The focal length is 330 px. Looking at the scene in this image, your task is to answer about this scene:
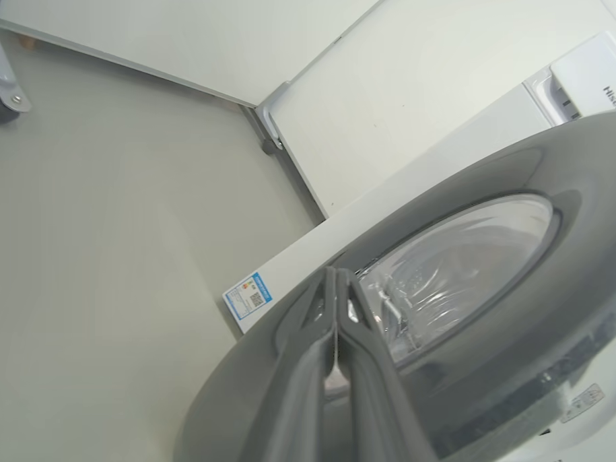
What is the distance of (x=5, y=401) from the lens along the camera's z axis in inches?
15.39

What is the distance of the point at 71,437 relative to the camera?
0.413m

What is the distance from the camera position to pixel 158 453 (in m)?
0.471

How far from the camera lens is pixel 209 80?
3.422 feet
